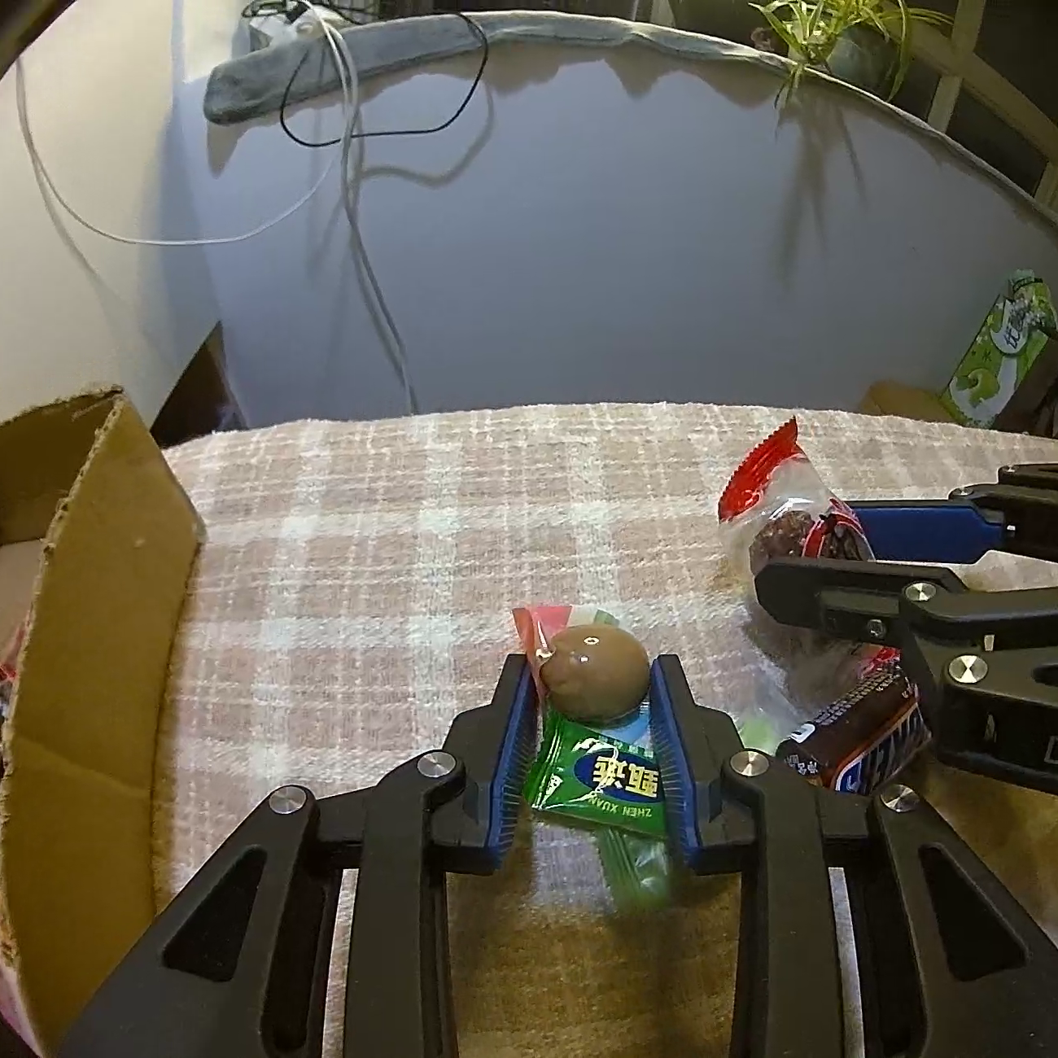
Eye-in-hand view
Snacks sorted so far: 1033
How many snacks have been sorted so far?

1033 snacks

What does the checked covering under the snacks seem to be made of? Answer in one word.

Fabric

The brown egg-shaped snack located at 597,671 — how wide is it in reality? Use a full sentence.

The brown egg-shaped snack located at 597,671 has a width of 2.5 cm.

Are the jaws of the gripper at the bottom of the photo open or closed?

They are partly open, with snacks between them.

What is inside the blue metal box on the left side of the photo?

The box on the left is brown cardboard, not blue metal, and only a bit of something red and pink shows inside it.

